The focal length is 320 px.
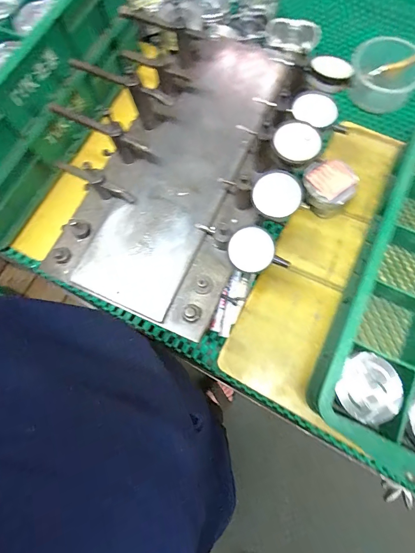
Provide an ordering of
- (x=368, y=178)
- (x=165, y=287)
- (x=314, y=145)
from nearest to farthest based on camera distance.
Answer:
(x=314, y=145)
(x=165, y=287)
(x=368, y=178)

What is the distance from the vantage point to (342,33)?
655 millimetres

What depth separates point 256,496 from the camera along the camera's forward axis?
1222mm

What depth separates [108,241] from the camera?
1.330 feet

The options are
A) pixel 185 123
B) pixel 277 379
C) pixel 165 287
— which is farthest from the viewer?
pixel 277 379

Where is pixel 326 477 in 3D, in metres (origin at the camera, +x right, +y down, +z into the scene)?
(0.441, 0.731, 1.216)

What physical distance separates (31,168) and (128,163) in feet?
0.716

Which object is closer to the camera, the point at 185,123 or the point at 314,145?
the point at 314,145

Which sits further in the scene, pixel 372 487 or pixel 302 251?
pixel 372 487

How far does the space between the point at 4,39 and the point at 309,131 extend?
48.8 centimetres

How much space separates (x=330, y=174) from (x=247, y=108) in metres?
0.173

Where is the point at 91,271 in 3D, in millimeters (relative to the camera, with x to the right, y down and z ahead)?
(-139, -7, 404)

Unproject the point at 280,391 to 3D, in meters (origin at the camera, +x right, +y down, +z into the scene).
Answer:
(0.109, 0.169, 0.488)

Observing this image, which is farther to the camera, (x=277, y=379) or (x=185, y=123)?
(x=277, y=379)

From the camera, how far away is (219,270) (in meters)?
0.395

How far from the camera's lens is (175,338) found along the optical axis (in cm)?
52.4

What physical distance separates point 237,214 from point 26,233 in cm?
39.5

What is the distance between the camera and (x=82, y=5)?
46.0 centimetres

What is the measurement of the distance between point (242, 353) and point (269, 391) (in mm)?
67

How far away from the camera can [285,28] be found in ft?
1.948

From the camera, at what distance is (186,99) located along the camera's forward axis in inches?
18.09

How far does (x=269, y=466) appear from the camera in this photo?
49.44 inches

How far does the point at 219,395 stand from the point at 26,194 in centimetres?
89.4
